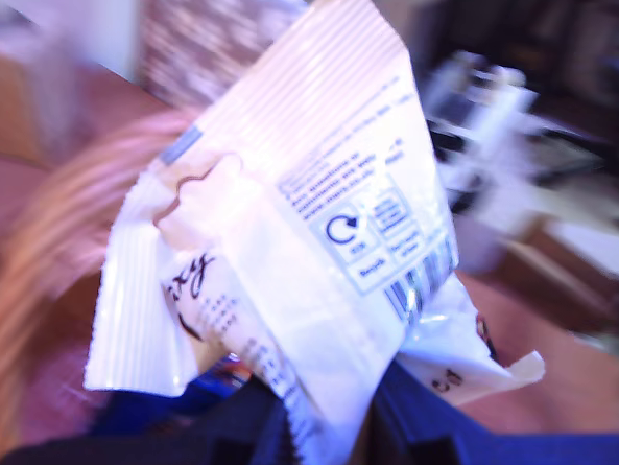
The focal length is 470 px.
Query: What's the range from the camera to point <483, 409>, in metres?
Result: 0.413m.
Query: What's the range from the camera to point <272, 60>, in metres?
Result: 0.110m.
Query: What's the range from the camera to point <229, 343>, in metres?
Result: 0.102m.
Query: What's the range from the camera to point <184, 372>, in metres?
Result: 0.111m.
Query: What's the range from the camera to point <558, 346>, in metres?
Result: 0.485m.
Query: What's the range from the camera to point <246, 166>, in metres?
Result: 0.109m.
